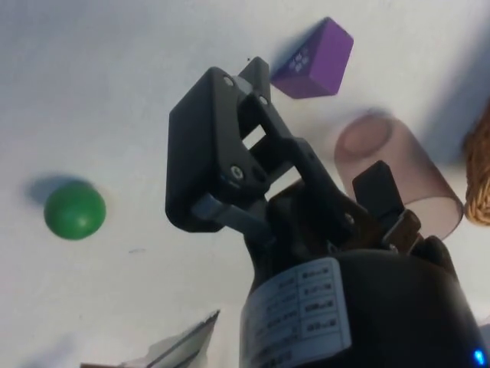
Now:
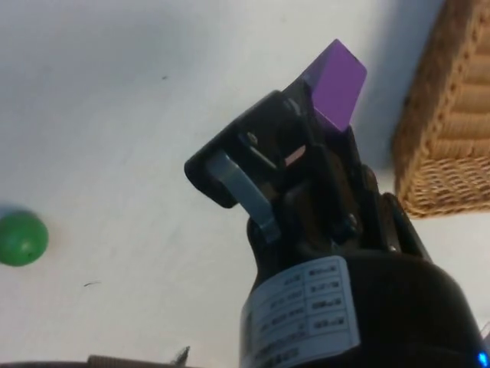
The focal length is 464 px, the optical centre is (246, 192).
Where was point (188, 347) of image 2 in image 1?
[219, 310]
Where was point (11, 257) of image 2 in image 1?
[68, 232]
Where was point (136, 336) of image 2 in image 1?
[170, 298]
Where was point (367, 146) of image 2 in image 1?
[441, 141]
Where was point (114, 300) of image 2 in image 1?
[155, 266]
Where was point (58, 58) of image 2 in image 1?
[139, 30]
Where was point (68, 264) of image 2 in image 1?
[115, 232]
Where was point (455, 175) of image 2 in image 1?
out of view
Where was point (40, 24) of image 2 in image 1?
out of view
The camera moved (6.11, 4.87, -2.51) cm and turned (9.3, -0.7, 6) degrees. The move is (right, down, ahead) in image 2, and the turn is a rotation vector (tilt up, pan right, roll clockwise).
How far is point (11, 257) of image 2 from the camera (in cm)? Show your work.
In image 1: (68, 232)
Lens distortion: small
Without the rotation = (68, 232) rotated by (-9.3, 0.7, -6) degrees = (78, 328)
Disparity in y = 328 - 257 = 71 px
Pixels from centre = 328 - 192 = 136 px
Depth = (focal length * move down - pixels from centre * move ahead) / disparity = (464 * 4.87 - 136 * (-2.51)) / 71 = (2259.68 - (-341.36)) / 71 = 2601.04 / 71 = 36.6 cm
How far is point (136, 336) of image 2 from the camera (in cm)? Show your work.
In image 1: (170, 298)
Lens distortion: small
Without the rotation = (170, 298) rotated by (-9.3, 0.7, -6) degrees = (188, 388)
Disparity in x = 188 - 136 = 52 px
Pixels from centre = 188 - 246 = -58 px
Depth = (focal length * move right - pixels from centre * move ahead) / disparity = (464 * 6.11 - (-58) * (-2.51)) / 52 = (2835.04 - 145.58) / 52 = 2689.46 / 52 = 51.7 cm
